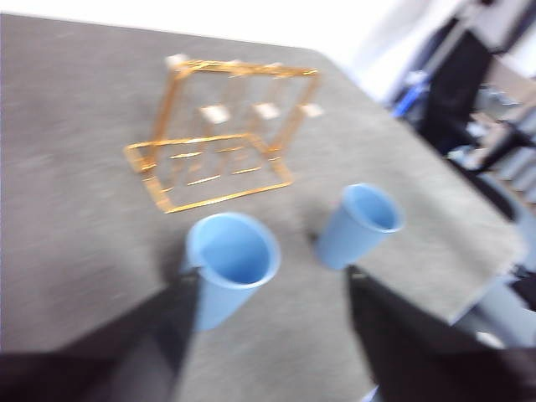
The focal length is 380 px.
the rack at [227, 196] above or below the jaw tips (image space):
Above
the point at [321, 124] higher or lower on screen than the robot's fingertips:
Higher
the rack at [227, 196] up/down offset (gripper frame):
4.4 inches down
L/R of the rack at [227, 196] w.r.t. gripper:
Left
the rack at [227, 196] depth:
21.5 inches
